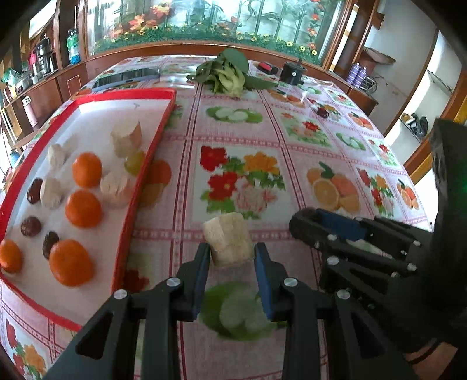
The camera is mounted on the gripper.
**Question:** Looking at the pale peeled chunk near (x=226, y=232), how wide is it? In centimetres, please.
**Answer:** 3 cm

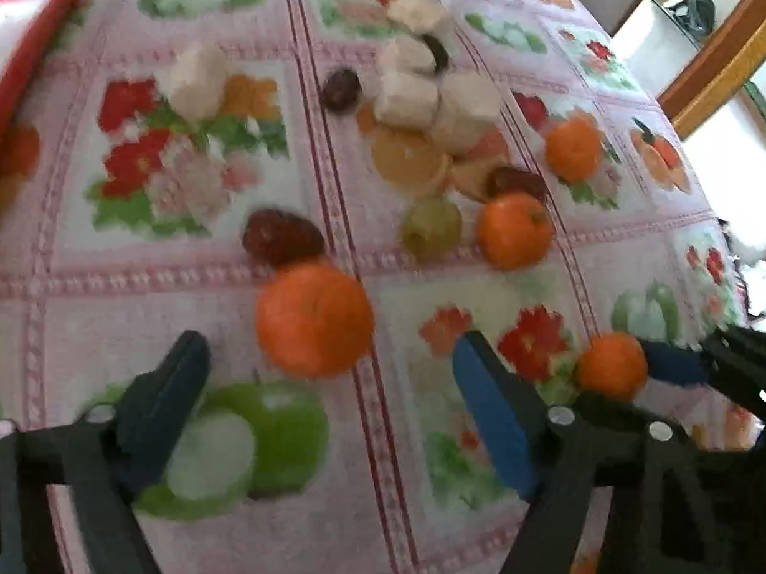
**Question:** Looking at the big orange near (x=312, y=314), how wide is it? In centimetres, please.
**Answer:** 3 cm

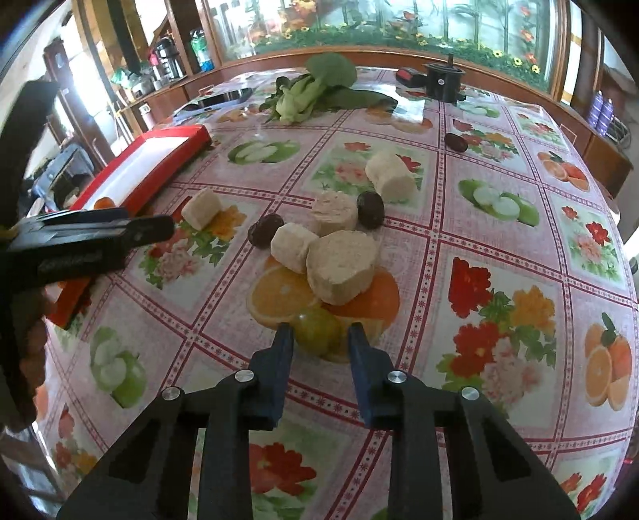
**Question:** Looking at the round pale slice near (x=340, y=261), how wide is it? In centimetres, please.
**Answer:** 3 cm

